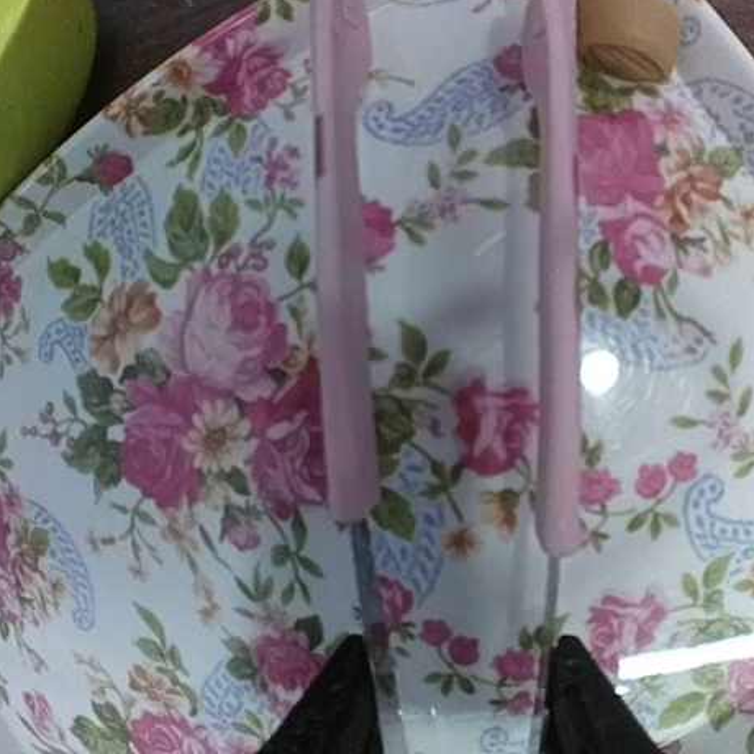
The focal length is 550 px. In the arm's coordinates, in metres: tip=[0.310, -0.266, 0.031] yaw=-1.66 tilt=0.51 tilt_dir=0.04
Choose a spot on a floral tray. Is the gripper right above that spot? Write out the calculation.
Floral tray: pixel (136, 585)
Spot straight below the gripper: (466, 632)
Gap right in the picture ≈ -0.083 m
Gap up in the picture ≈ 0.002 m
Picture right, in the arm's axes = (cos(yaw), sin(yaw)) = (cos(-1.66), sin(-1.66)) = (-0.089, -0.996)
Picture up, in the arm's axes = (-sin(yaw), cos(yaw)) = (0.996, -0.089)
Move = gap right × picture right + gap up × picture up = -0.083 × (-0.089, -0.996) + 0.002 × (0.996, -0.089) = (0.009, 0.082) m
Target = tip + move = (0.310, -0.266) + (0.009, 0.082) = (0.319, -0.184) m
Length of the move = √(0.009² + 0.082²) = 0.082 m
Lined up (within 0.02 m)? 0.082 ≥ 0.02, so no
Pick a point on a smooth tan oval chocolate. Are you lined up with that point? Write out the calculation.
Smooth tan oval chocolate: pixel (628, 25)
Spot straight below the gripper: (466, 632)
Gap right in the picture ≈ 0.035 m
Gap up in the picture ≈ 0.125 m
Picture right, in the arm's axes = (cos(yaw), sin(yaw)) = (cos(-1.66), sin(-1.66)) = (-0.089, -0.996)
Picture up, in the arm's axes = (-sin(yaw), cos(yaw)) = (0.996, -0.089)
Move = gap right × picture right + gap up × picture up = 0.035 × (-0.089, -0.996) + 0.125 × (0.996, -0.089) = (0.121, -0.046) m
Target = tip + move = (0.310, -0.266) + (0.121, -0.046) = (0.431, -0.312) m
Length of the move = √(0.121² + (-0.046)²) = 0.129 m
Lined up (within 0.02 m)? 0.129 ≥ 0.02, so no
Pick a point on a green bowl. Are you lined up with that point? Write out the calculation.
Green bowl: pixel (9, 123)
Spot straight below the gripper: (466, 632)
Gap right in the picture ≈ -0.111 m
Gap up in the picture ≈ 0.115 m
Picture right, in the arm's axes = (cos(yaw), sin(yaw)) = (cos(-1.66), sin(-1.66)) = (-0.089, -0.996)
Picture up, in the arm's axes = (-sin(yaw), cos(yaw)) = (0.996, -0.089)
Move = gap right × picture right + gap up × picture up = -0.111 × (-0.089, -0.996) + 0.115 × (0.996, -0.089) = (0.124, 0.100) m
Target = tip + move = (0.310, -0.266) + (0.124, 0.100) = (0.434, -0.166) m
Length of the move = √(0.124² + 0.100²) = 0.159 m
Lined up (within 0.02 m)? 0.159 ≥ 0.02, so no
